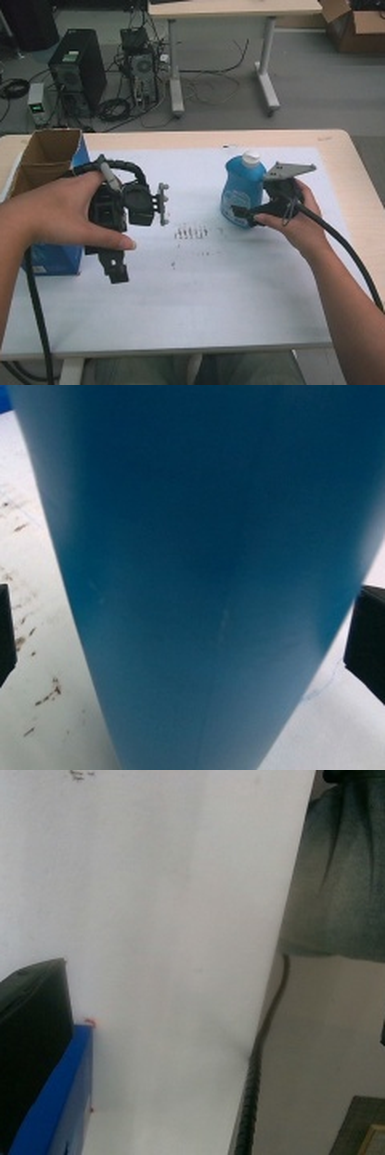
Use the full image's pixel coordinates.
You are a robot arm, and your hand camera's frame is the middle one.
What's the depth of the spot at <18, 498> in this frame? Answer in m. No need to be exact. Close to 0.25 m.
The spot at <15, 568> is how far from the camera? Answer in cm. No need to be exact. 20 cm from the camera.
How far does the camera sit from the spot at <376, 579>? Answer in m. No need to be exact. That's 0.22 m.
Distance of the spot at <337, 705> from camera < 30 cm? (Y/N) Y
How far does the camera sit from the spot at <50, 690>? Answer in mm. Looks like 154 mm.
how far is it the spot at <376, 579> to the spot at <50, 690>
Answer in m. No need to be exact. ~0.19 m
